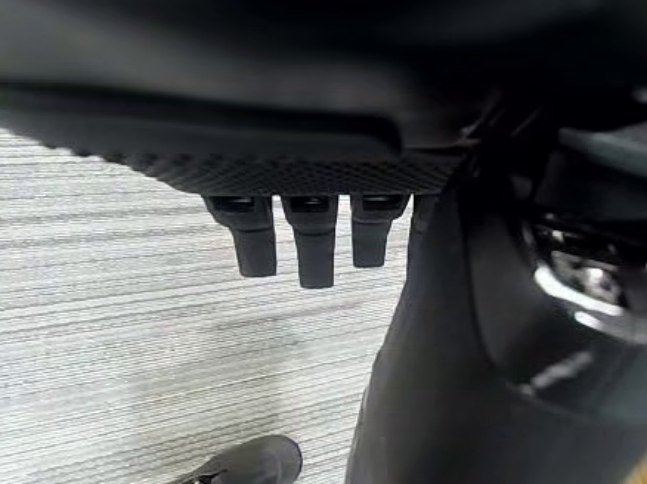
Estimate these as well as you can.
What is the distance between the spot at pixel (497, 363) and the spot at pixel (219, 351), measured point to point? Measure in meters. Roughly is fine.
Around 0.55m.
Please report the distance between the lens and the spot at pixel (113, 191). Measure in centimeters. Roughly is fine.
Estimated at 59cm.
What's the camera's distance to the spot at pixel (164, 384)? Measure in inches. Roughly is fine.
The camera is 22in from the spot at pixel (164, 384).
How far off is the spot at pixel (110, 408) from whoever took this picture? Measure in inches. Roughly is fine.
It's about 21in away.
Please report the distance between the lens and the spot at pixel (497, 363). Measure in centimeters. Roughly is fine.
Estimated at 6cm.
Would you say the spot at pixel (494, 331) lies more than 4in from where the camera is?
No.
